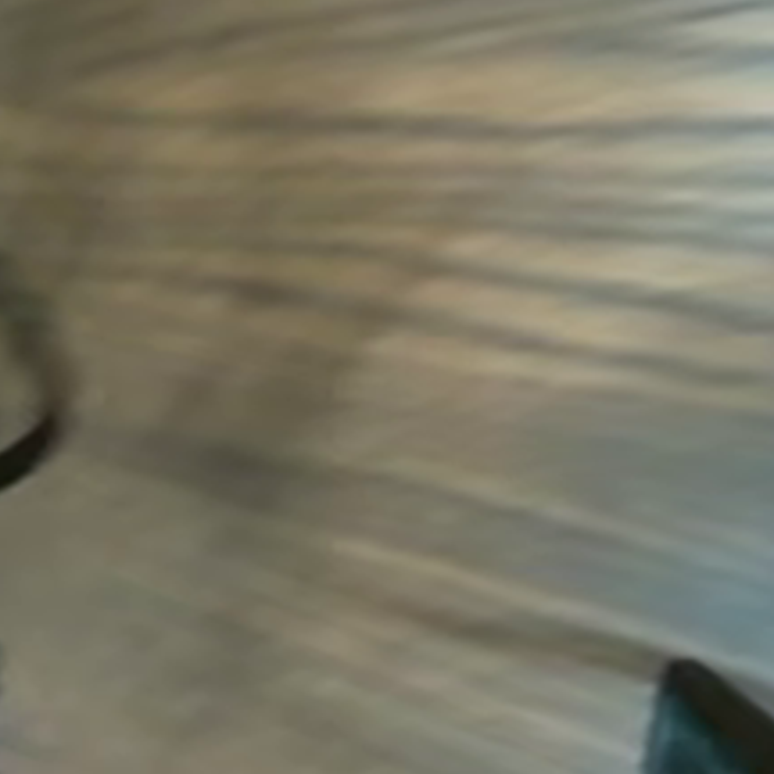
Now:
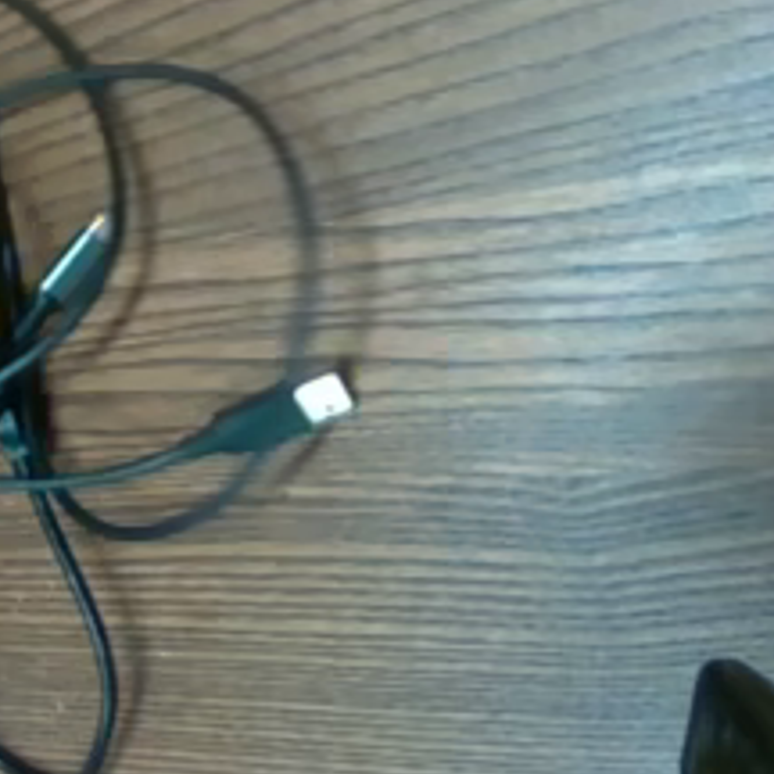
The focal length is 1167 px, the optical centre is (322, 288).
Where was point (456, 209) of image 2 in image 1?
out of view
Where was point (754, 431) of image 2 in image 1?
out of view
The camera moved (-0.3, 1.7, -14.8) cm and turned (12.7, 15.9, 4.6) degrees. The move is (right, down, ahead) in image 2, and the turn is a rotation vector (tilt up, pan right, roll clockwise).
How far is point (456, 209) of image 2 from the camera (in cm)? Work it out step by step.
Match in image 1: out of view, so can't triangulate
Depth by eye ≈ 30.0 cm
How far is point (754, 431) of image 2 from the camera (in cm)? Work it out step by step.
Match in image 1: out of view, so can't triangulate
Depth by eye ≈ 27.3 cm
